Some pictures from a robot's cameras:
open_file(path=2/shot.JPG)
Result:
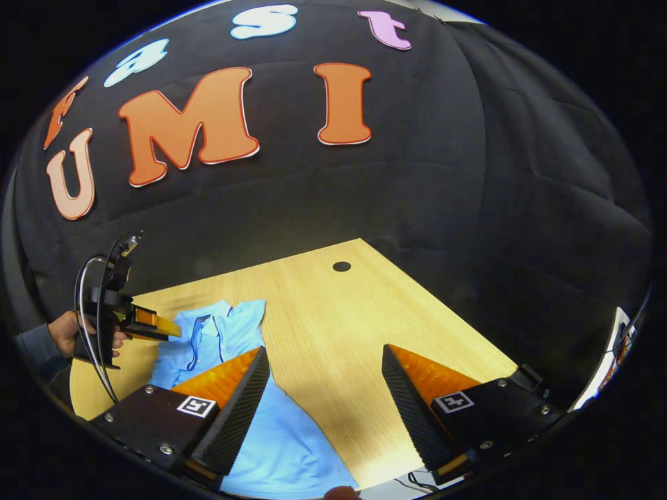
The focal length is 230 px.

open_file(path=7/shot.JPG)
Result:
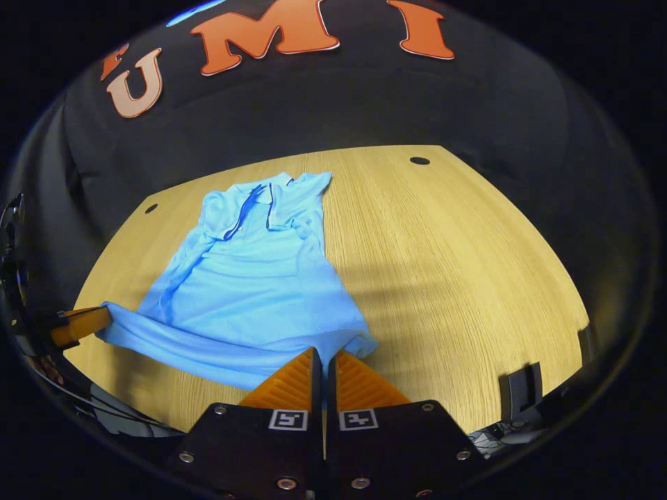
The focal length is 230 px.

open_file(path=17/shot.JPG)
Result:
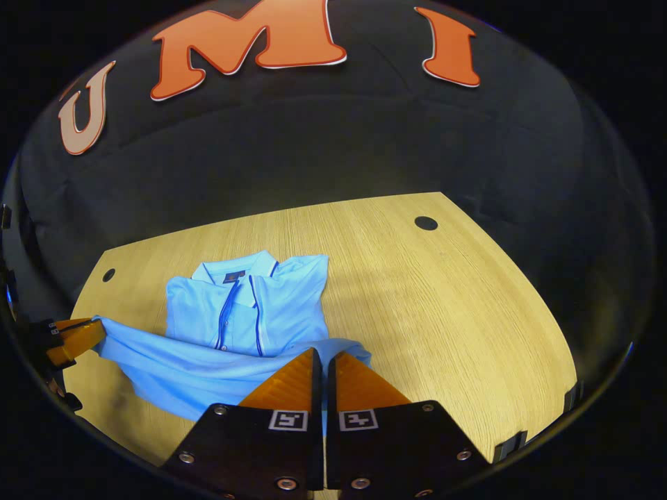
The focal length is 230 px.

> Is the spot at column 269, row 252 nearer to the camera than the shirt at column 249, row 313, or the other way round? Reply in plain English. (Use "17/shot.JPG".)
The shirt at column 249, row 313, it seems.
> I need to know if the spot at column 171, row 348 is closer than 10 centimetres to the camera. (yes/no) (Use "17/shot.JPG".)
No
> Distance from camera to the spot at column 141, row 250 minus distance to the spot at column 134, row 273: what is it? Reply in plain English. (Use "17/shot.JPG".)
The spot at column 141, row 250 is 6.5 centimetres farther back.
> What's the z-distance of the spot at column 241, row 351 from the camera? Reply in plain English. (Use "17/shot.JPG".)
23.8 centimetres or so.
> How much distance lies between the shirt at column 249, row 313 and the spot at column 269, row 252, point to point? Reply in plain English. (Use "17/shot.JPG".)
Roughly 14.8 centimetres.
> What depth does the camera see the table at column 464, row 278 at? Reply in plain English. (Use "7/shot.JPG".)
Estimated at 24.3 centimetres.
